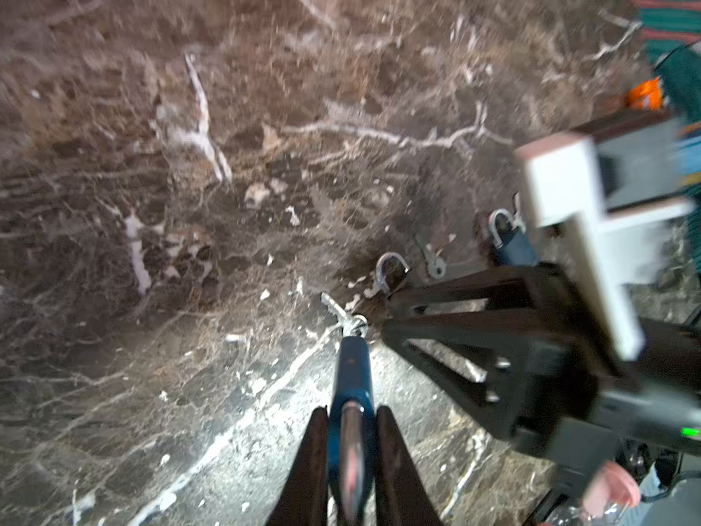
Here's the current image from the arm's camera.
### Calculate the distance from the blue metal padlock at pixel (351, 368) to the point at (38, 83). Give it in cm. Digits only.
19.7

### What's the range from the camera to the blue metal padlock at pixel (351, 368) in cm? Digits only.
9.5

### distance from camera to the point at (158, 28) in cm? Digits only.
16.4

